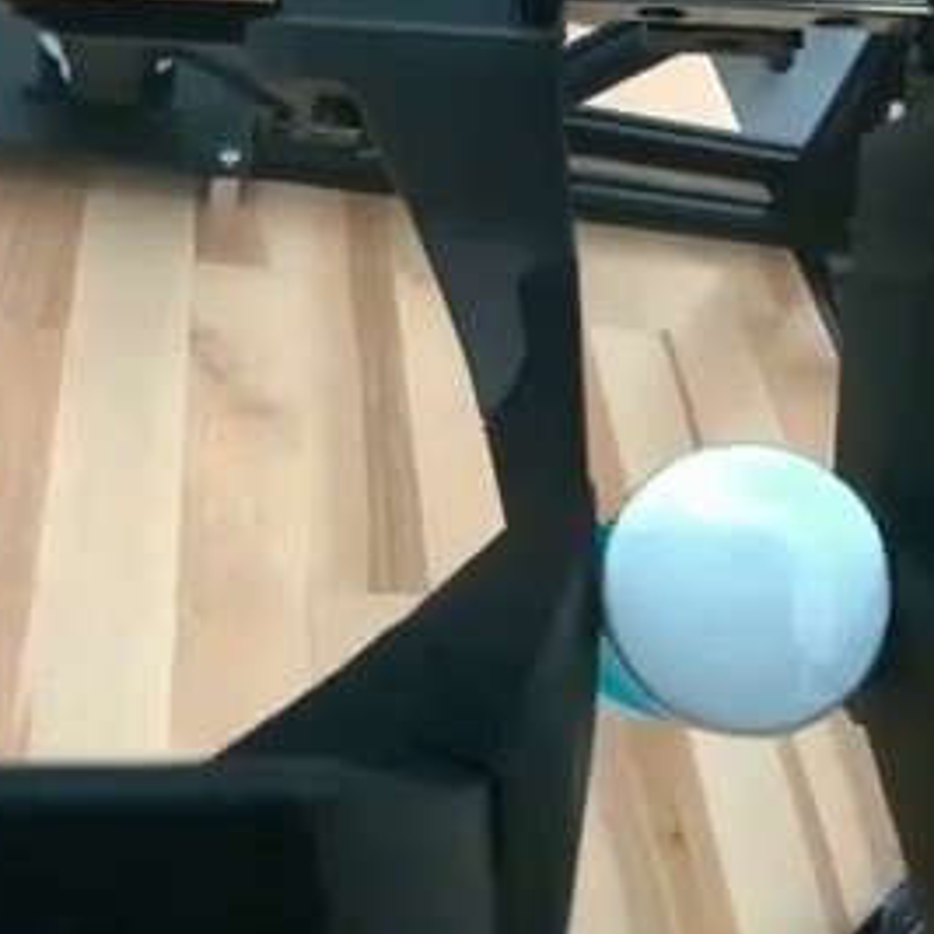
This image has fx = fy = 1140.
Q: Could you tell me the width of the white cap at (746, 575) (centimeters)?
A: Roughly 2.2cm.
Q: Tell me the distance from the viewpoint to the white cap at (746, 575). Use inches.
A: Roughly 3.5in.
